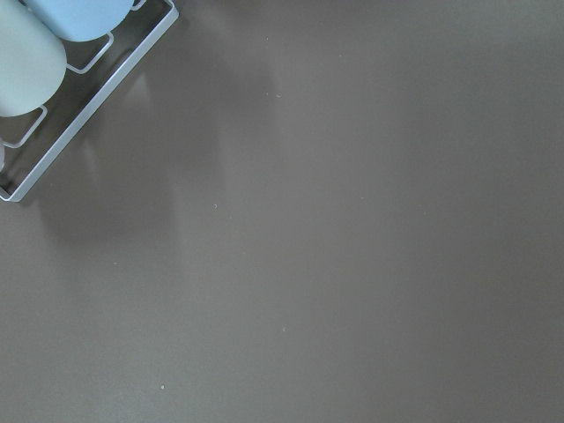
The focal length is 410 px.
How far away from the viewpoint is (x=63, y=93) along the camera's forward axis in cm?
36.2

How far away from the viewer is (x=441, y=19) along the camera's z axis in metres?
0.36

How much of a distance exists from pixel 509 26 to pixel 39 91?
37.8cm

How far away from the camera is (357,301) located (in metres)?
0.35

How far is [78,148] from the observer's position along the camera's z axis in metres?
0.36

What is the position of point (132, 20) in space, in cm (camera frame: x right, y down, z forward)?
(-13.2, -17.0, 36.1)

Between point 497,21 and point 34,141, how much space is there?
41.8 cm

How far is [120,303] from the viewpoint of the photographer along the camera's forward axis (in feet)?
1.18

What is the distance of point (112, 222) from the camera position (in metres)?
0.36

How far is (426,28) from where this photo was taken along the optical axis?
356 mm

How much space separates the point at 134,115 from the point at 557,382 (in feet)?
1.41

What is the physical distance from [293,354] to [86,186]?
0.23 metres

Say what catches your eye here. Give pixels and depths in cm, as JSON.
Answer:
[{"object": "cup rack", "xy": [89, 115], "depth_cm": 36.3}]

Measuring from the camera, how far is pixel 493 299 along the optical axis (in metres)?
0.35

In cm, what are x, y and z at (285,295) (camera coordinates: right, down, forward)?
(0.2, 7.0, 35.3)
